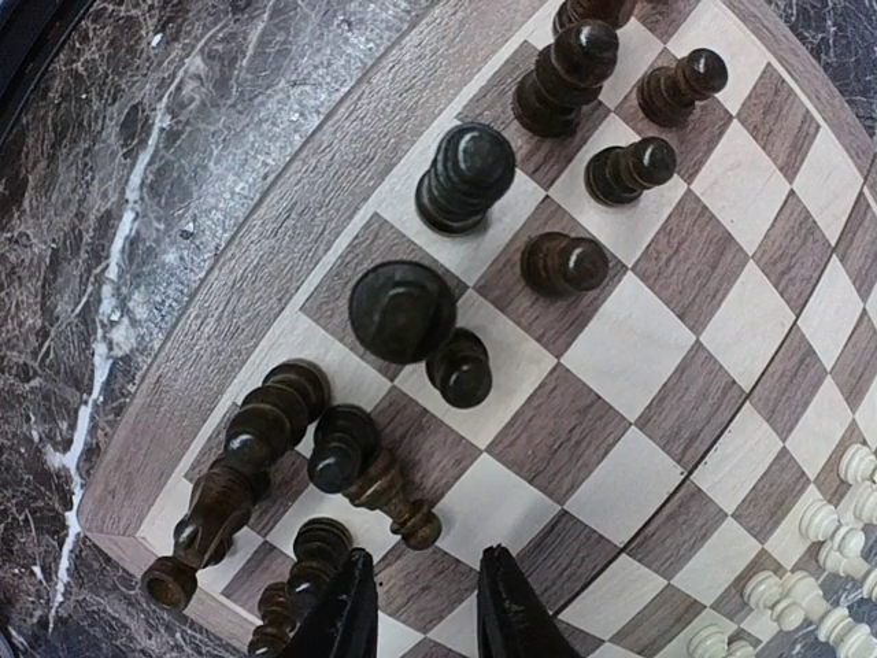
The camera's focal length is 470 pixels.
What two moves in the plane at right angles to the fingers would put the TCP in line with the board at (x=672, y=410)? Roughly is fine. Correction is 3 inches right and 1 inch up.
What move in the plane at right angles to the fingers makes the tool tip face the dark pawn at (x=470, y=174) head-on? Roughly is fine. Move 0 inches right and 3 inches up to align with the dark pawn at (x=470, y=174).
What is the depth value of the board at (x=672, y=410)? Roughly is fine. Estimated at 5 inches.
